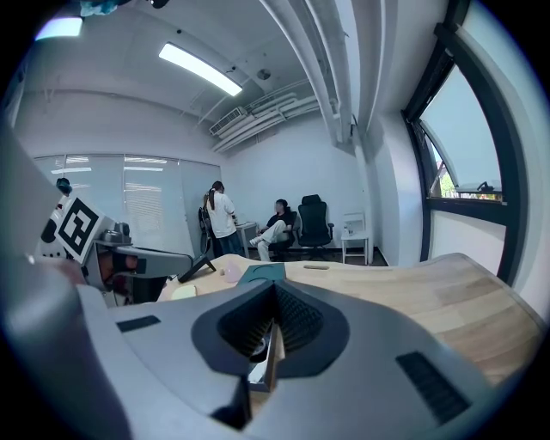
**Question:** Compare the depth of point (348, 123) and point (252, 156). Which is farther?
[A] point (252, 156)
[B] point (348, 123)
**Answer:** [A] point (252, 156)

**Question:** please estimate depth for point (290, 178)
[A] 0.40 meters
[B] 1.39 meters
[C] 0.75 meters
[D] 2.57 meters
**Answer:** [D] 2.57 meters

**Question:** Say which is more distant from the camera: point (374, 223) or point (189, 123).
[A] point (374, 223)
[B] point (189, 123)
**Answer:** [B] point (189, 123)

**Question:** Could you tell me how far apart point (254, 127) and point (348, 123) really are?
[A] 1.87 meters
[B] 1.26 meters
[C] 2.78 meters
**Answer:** [A] 1.87 meters

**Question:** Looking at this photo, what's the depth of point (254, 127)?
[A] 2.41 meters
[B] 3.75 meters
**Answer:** [A] 2.41 meters

